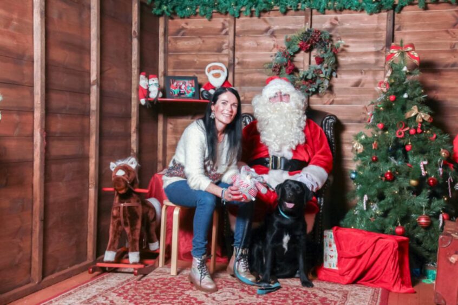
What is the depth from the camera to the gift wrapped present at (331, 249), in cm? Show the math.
Opposite edges: (329, 229), (330, 269)
Actual size parallel to the image plane ≈ 27.5 cm
Apparent size = √((330 - 329)² + (269 - 229)²) = 40 px
Focal length ≈ 490 px
Depth = focal length × actual size / apparent size = 490 × 27.5 / 40 = 336.9 cm
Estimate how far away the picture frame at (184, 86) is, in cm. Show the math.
Opposite edges: (164, 87), (198, 88)
Actual size parallel to the image plane ≈ 31.4 cm
Apparent size = √((198 - 164)² + (88 - 87)²) = 34 px
Depth = focal length × actual size / apparent size = 490 × 31.4 / 34 = 452.5 cm
